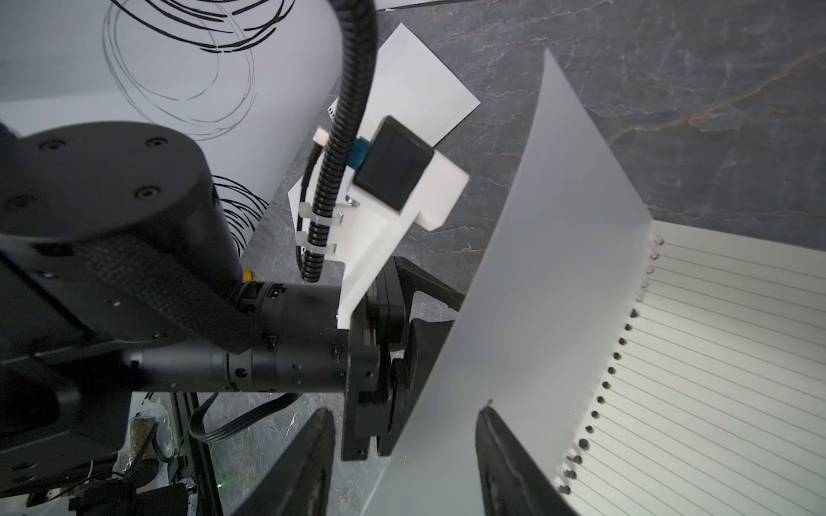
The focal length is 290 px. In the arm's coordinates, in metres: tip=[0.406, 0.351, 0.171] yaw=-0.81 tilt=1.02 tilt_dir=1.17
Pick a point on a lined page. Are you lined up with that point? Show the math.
Lined page: at (704, 427)
Where the gripper would land if lowered straight down: (519, 410)
Error right in the picture ≈ 0.099 m
Error up in the picture ≈ -0.006 m
Picture right, in the arm's axes = (cos(yaw), sin(yaw)) = (cos(-0.81), sin(-0.81)) = (0.689, -0.724)
Picture up, in the arm's axes = (-sin(yaw), cos(yaw)) = (0.724, 0.689)
Move = error right × picture right + error up × picture up = 0.099 × (0.689, -0.724) + (-0.006) × (0.724, 0.689) = (0.064, -0.076) m
New position = tip + move = (0.406, 0.351) + (0.064, -0.076) = (0.470, 0.275) m
Distance to move = √(0.064² + (-0.076)²) = 0.099 m
Lined up (within 0.02 m)? 0.099 ≥ 0.02, so no
